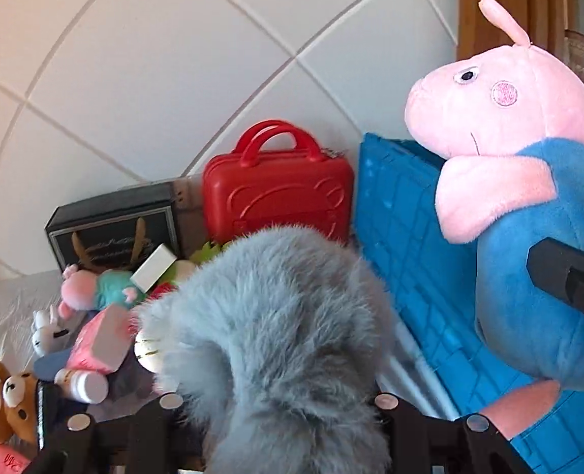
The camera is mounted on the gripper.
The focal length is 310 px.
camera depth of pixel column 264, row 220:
58.3 centimeters.
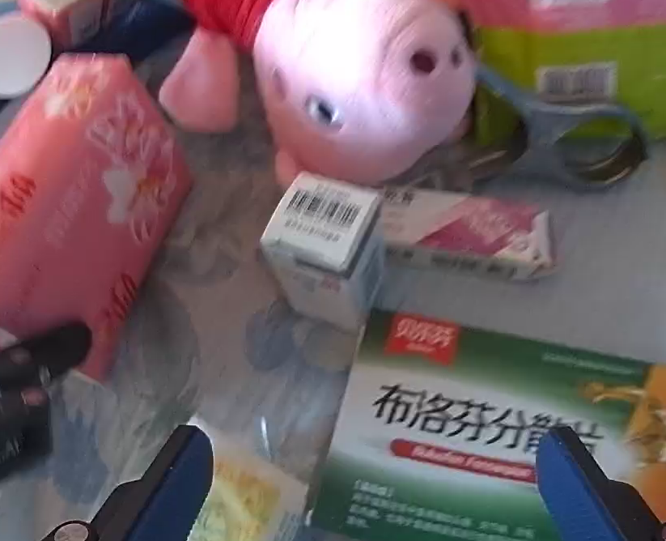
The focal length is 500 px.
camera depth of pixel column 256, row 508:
16.0 centimeters.
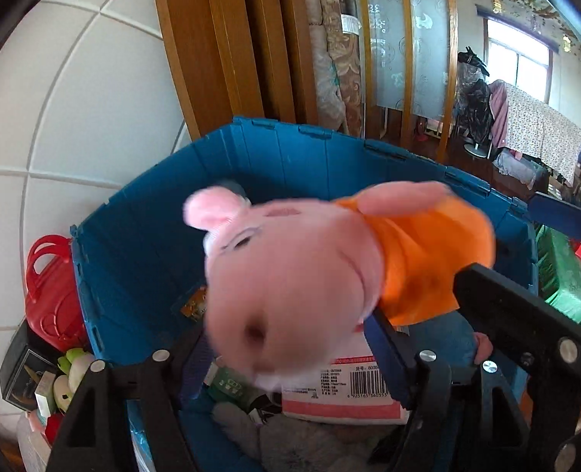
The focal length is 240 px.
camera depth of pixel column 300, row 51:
61.4 centimeters.
